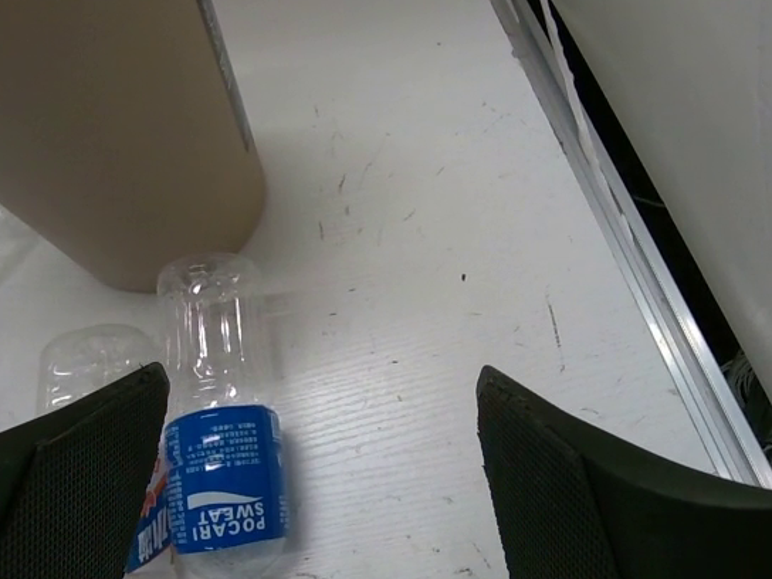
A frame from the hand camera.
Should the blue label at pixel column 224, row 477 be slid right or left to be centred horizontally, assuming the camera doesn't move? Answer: Right
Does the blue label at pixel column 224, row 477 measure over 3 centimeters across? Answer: Yes
